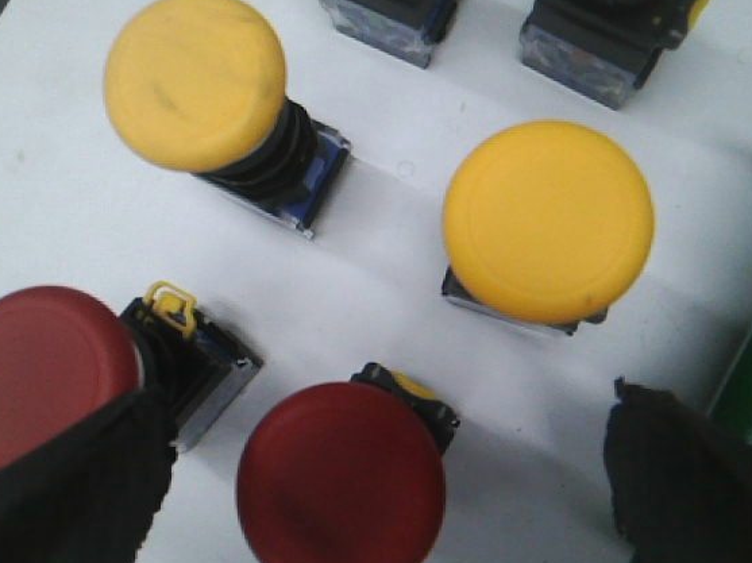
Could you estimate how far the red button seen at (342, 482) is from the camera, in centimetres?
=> 11.9 cm
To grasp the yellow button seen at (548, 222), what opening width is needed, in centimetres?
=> 3.7 cm
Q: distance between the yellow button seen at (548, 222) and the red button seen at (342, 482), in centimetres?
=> 6.0 cm
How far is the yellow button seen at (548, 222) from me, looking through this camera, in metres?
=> 0.120 m
